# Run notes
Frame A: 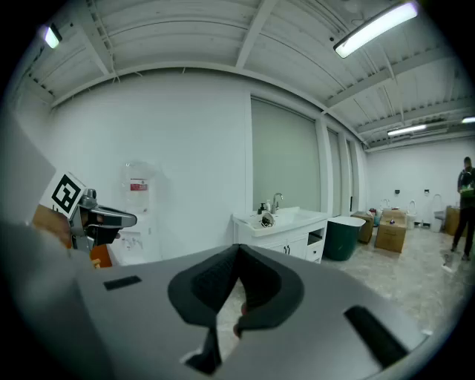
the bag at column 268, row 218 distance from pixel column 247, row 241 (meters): 0.26
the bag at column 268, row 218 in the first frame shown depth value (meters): 0.91
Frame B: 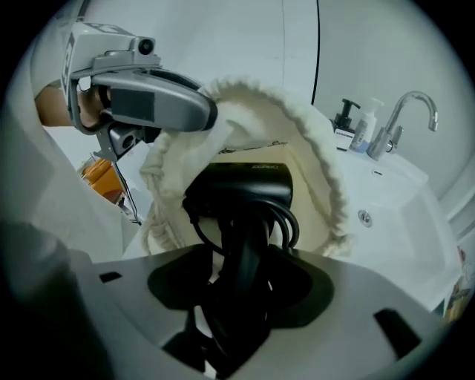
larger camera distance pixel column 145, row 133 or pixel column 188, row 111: pixel column 145, row 133
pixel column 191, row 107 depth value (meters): 0.05
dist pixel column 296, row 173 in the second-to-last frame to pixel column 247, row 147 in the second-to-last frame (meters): 1.00
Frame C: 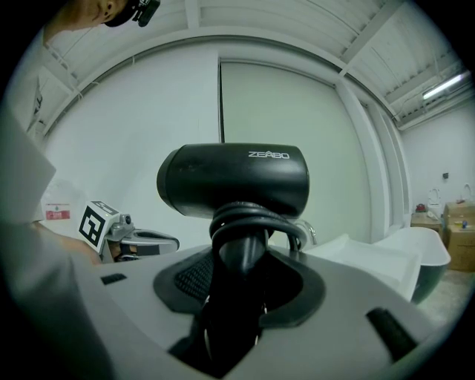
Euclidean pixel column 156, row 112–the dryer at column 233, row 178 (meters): 0.76
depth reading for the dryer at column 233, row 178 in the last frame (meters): 0.09
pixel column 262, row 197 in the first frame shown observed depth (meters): 1.54
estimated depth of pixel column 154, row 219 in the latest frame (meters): 0.44
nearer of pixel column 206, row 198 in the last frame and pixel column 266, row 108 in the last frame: pixel column 206, row 198 in the last frame
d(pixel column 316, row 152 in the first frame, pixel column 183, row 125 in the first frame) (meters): 2.42
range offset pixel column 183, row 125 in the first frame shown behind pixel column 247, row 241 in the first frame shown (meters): 0.21
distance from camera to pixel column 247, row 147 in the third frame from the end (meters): 1.32
